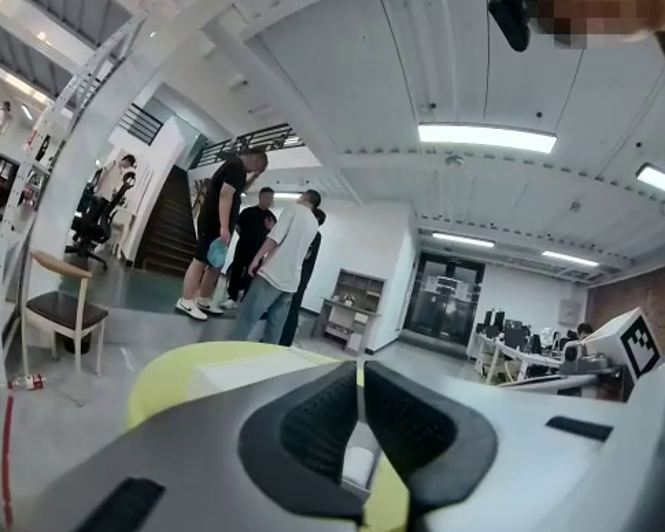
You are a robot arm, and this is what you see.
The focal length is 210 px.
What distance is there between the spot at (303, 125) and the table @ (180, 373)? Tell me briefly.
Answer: The spot at (303, 125) and the table @ (180, 373) are 2.68 m apart.
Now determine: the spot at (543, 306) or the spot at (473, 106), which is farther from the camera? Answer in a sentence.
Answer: Given the spot at (543, 306) and the spot at (473, 106), the farther one from the lens is the spot at (543, 306).
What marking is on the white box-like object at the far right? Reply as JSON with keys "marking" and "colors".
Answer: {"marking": "square fiducial-style tag", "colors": ["black", "white"]}
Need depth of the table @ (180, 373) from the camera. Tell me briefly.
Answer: Measured from the camera, the table @ (180, 373) is 0.33 m away.
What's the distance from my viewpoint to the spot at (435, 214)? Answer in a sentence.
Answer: The spot at (435, 214) lies at roughly 3.78 m from the camera.
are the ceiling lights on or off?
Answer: On
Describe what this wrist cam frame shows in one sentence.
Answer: A fisheye view past a black two-finger gripper into a bright, white-walled workspace, with a group of people standing together on the left and cluttered desks on the right.
